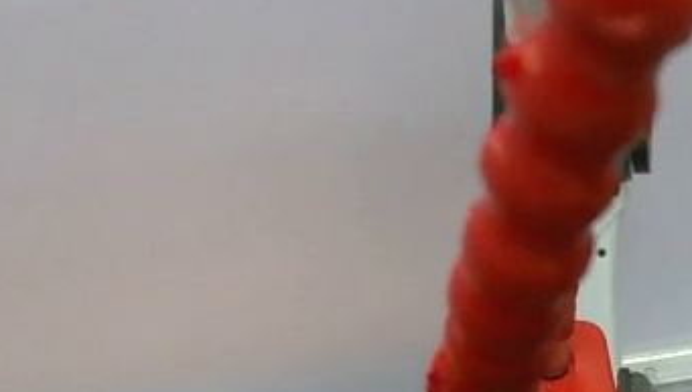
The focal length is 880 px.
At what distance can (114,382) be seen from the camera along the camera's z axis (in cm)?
91.7

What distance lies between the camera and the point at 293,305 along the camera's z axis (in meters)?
0.859

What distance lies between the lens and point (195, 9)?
2.432 feet

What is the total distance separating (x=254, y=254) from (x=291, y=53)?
194mm

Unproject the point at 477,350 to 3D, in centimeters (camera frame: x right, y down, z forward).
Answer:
(1.0, 1.2, 6.9)

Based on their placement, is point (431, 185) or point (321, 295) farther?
point (321, 295)

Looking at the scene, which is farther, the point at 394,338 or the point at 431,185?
the point at 394,338

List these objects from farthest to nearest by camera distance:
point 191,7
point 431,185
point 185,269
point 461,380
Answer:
point 185,269, point 431,185, point 191,7, point 461,380

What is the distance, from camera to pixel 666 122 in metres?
0.728

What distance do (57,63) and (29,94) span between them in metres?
0.037

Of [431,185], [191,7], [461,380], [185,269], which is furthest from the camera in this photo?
[185,269]

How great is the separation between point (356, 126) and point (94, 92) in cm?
20.7

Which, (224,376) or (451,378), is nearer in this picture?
(451,378)

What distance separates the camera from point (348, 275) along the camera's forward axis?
837 millimetres

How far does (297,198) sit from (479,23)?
22.3cm

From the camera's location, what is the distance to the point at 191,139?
2.598ft

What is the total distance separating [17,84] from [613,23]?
2.575ft

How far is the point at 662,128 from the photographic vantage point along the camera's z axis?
73.1cm

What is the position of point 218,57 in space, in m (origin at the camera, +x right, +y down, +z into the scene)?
(-0.096, -0.108, 0.757)

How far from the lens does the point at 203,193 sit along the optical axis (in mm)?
814

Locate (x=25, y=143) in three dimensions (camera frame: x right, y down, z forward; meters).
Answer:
(-0.254, -0.040, 0.809)

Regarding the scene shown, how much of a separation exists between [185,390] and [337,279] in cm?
20.3

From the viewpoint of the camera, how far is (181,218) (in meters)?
0.827
